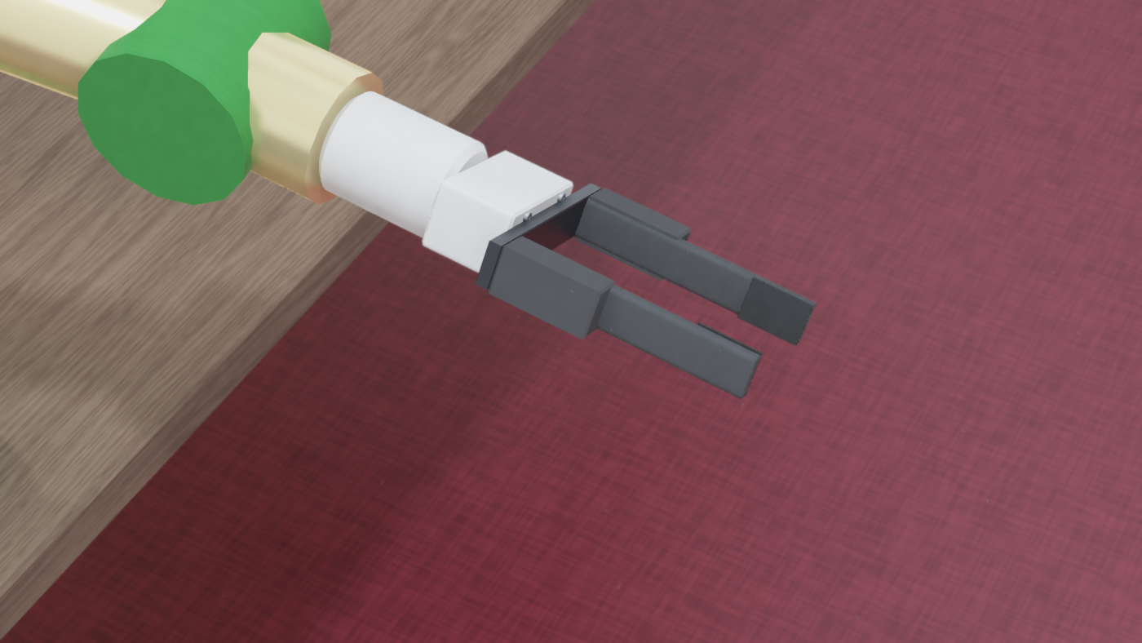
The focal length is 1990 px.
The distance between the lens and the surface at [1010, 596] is 6 feet.
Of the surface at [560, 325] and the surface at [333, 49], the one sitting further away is the surface at [333, 49].
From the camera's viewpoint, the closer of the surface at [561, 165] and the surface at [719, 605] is the surface at [719, 605].
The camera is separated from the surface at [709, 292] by 3 feet.
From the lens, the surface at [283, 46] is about 3 feet away.
